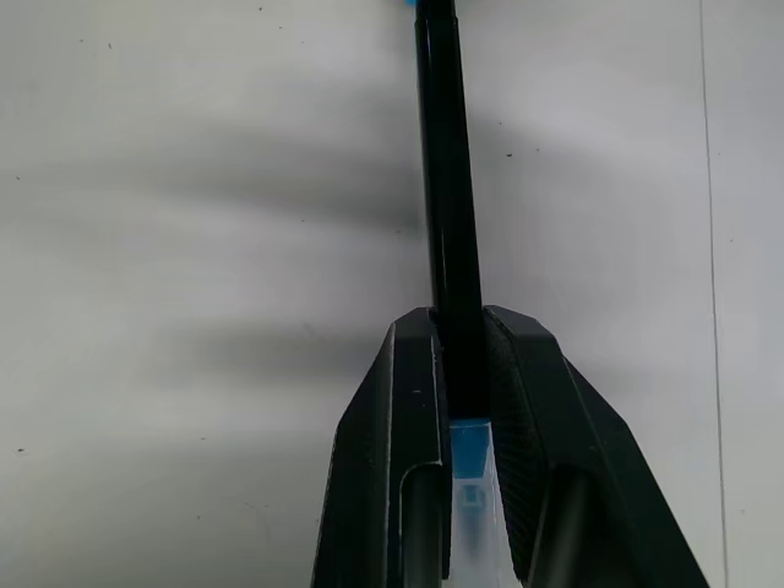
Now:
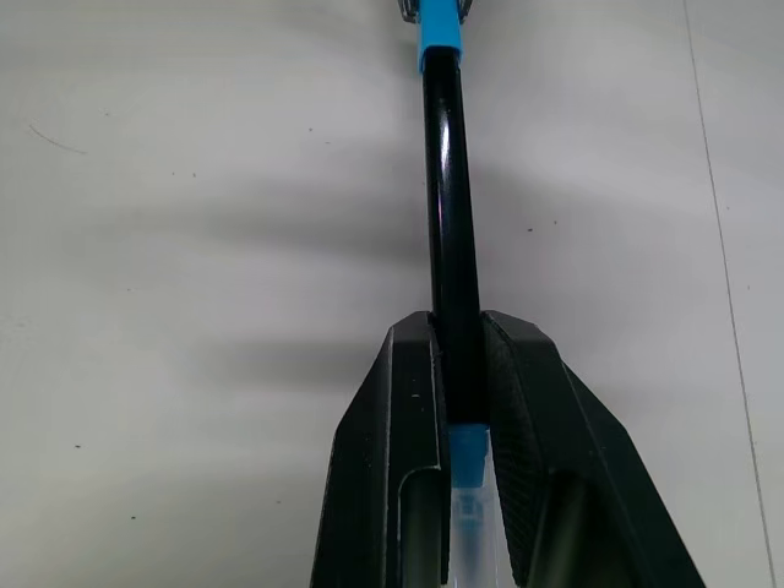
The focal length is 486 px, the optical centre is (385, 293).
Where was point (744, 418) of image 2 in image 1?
[725, 401]
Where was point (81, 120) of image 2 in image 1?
out of view
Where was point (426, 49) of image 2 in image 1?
out of view
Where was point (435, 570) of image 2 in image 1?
on the gripper
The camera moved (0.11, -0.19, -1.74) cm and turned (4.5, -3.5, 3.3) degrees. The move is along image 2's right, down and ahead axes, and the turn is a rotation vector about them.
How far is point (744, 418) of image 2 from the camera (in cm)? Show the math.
In image 1: (725, 401)
Lens distortion: small
With the camera's turn undone = (725, 401) rotated by (-4.5, 3.5, -3.3) degrees = (786, 426)
Shift in x = 786 − 744 = 42 px
Pixels from centre = 786 − 385 = 401 px
Depth = (focal length × move right − pixels from centre × move ahead) ÷ shift = (486 × 0.11 − 401 × (-1.74)) ÷ 42 = (53.46 − (-697.74)) ÷ 42 = 751.2 ÷ 42 = 17.9 cm
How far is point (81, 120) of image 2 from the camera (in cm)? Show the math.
In image 1: out of view, so can't triangulate
Estimated depth ≈ 12.1 cm
